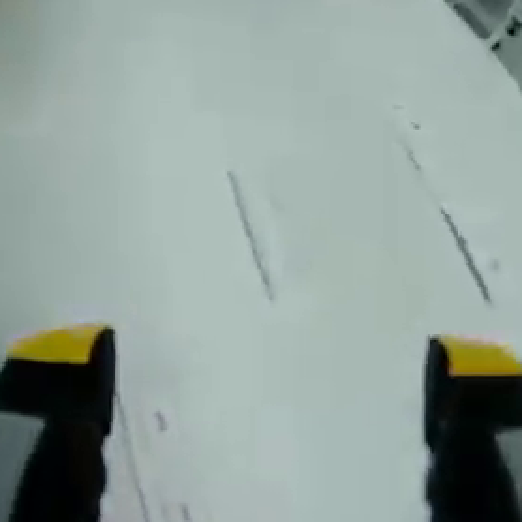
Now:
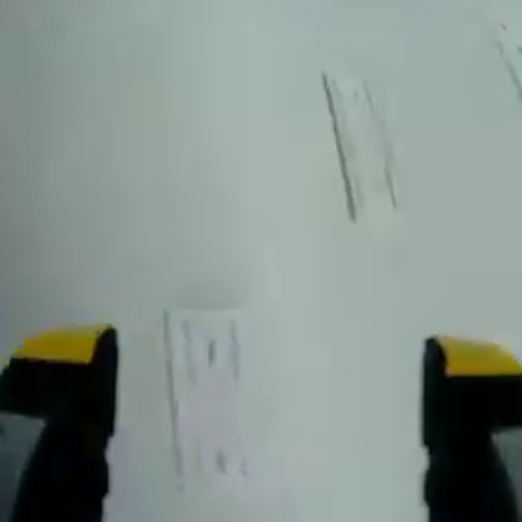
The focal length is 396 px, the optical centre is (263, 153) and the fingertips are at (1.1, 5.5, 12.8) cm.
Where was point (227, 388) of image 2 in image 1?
[178, 450]
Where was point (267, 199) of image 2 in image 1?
[189, 288]
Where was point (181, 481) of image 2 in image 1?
out of view
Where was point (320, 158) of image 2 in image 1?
[232, 248]
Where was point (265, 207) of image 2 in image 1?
[188, 295]
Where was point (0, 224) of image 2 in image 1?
out of view
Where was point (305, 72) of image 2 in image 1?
[214, 173]
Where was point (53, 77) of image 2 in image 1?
out of view
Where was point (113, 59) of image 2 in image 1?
[48, 166]
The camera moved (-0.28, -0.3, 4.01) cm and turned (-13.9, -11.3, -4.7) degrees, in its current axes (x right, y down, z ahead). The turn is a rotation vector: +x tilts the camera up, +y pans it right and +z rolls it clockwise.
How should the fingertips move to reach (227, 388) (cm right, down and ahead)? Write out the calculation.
In image 1: (178, 450)
Lens distortion: too large to triangulate
Depth by eye ≈ 17.3 cm
Right of the camera ≈ -1.8 cm
Down from the camera ≈ 11.8 cm
Offset = (right, down, depth) - fingertips = (-1.8, 11.8, 17.3) - (1.1, 5.5, 12.8) = (-2.9, 6.3, 4.5) cm
If I closed now, would that point be between the fingertips? no
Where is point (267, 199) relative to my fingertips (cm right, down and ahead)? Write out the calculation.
In image 1: (189, 288)
Lens distortion: too large to triangulate
Depth by eye ≈ 22.0 cm
Right of the camera = (x - centre x) · depth / focal length = (267 - 263) · 22.0 / 396 = 0.2 cm
Down from the camera = (y - centre y) · depth / focal length = (199 - 153) · 22.0 / 396 = 2.6 cm
Offset = (right, down, depth) - fingertips = (0.2, 2.6, 22.0) - (1.1, 5.5, 12.8) = (-0.9, -2.9, 9.2) cm
If I closed now, would that point be between the fingertips? no
